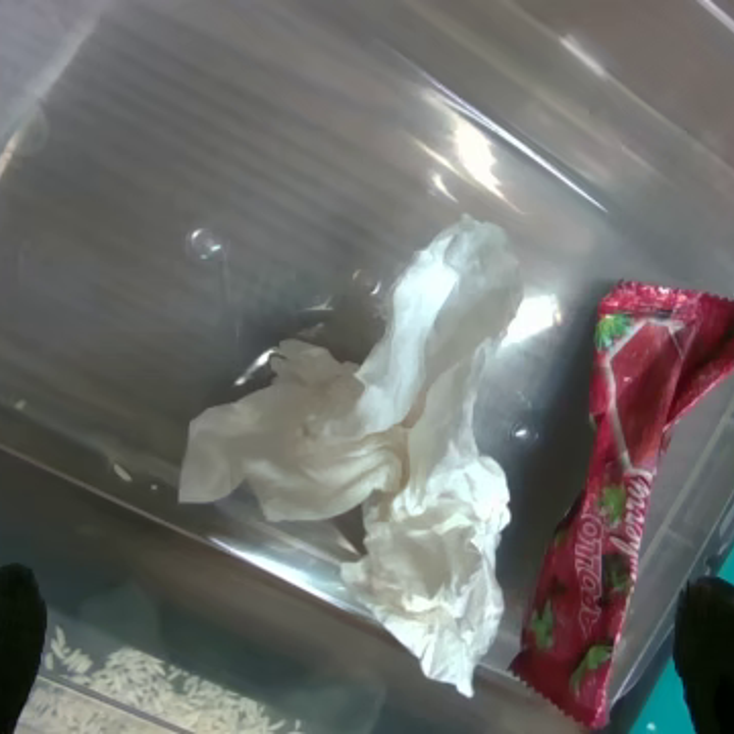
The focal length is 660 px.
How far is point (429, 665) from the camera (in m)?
0.181
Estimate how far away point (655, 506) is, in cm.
24.5
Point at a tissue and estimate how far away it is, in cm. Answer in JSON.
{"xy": [392, 459], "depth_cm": 16.7}
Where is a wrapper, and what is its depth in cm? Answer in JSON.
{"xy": [628, 490], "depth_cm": 19.5}
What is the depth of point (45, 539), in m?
0.205
